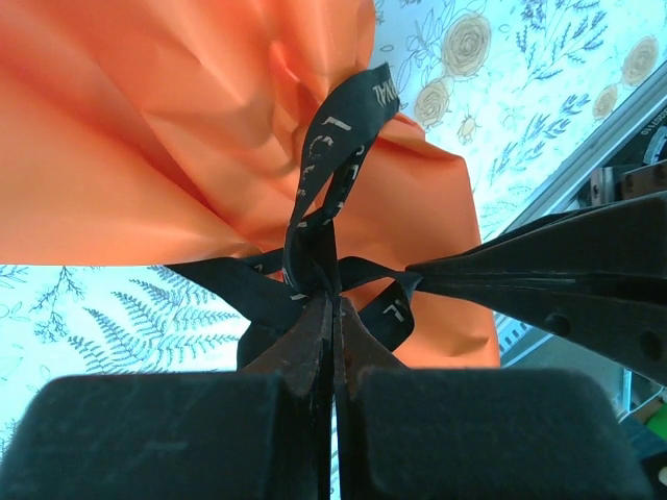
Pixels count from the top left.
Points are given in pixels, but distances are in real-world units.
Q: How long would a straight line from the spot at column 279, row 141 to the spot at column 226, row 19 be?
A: Somewhere around 1.9 in.
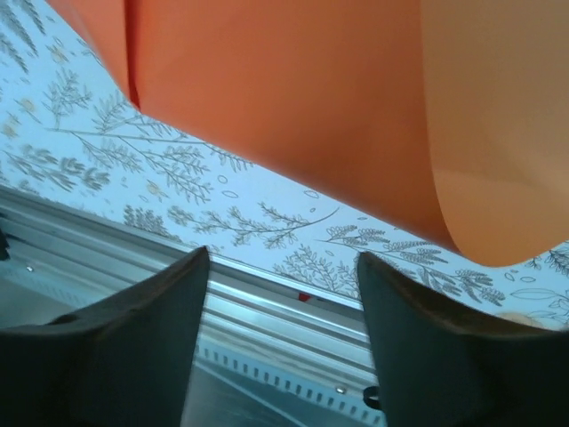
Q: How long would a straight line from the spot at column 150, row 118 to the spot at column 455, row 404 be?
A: Somewhere around 8.4 in.
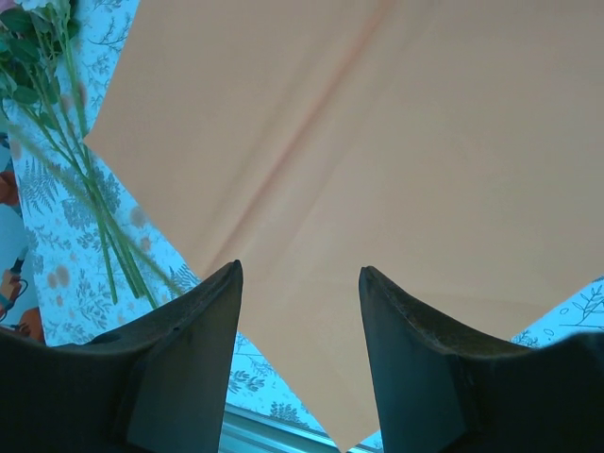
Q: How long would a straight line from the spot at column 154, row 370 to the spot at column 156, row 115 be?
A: Somewhere around 18.2 in.
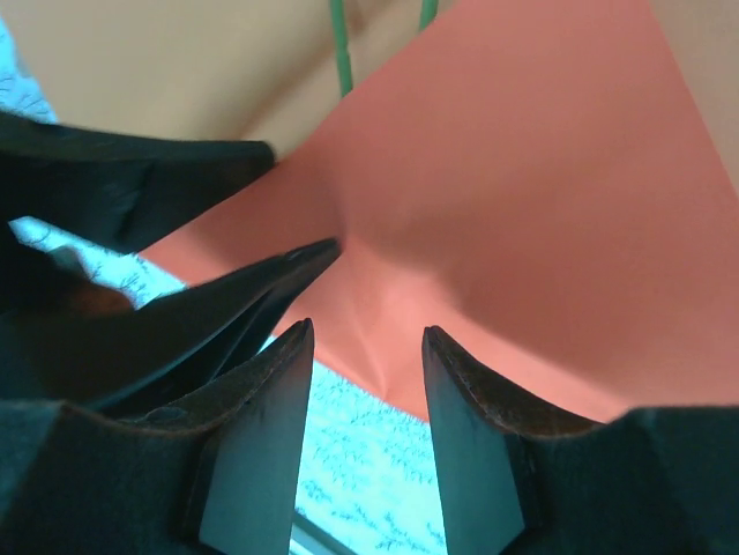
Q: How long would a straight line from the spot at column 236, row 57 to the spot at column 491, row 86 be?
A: Somewhere around 4.4 in.
